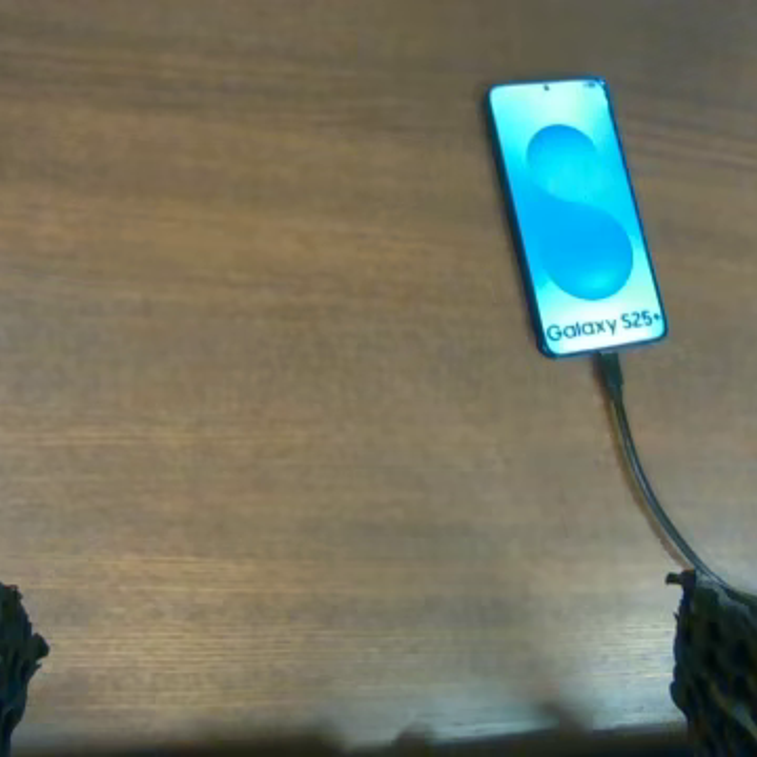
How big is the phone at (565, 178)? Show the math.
Real span ~ 15.7 cm
Opposite edges: (542, 82), (607, 350)
Apparent span = sqrt((607 - 542)**2 + (350 - 82)**2) = 276 px
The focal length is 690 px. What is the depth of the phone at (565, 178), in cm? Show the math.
Distance from the camera = focal length * real span / apparent span = 690 * 15.7 / 276 = 39.2 cm
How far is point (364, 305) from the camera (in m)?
0.350
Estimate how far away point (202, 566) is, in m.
0.314
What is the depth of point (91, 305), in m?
0.323
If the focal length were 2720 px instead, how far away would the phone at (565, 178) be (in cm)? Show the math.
Distance from the camera = focal length * real span / apparent span = 2720 * 15.7 / 276 = 154.7 cm
